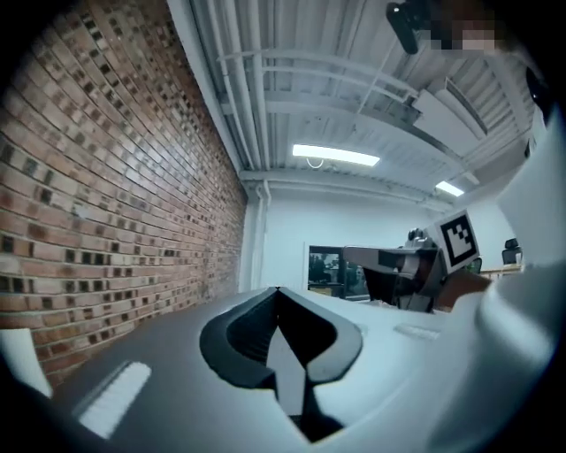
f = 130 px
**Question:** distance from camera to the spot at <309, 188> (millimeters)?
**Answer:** That's 2462 millimeters.

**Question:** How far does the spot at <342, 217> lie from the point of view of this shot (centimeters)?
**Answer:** The depth is 278.9 centimeters.

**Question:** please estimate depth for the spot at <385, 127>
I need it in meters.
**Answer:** 1.208 meters or so.

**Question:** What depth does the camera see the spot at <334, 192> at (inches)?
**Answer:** About 98.2 inches.

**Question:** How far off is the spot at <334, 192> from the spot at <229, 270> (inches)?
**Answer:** roughly 94.2 inches

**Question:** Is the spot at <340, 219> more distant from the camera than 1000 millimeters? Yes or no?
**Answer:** yes

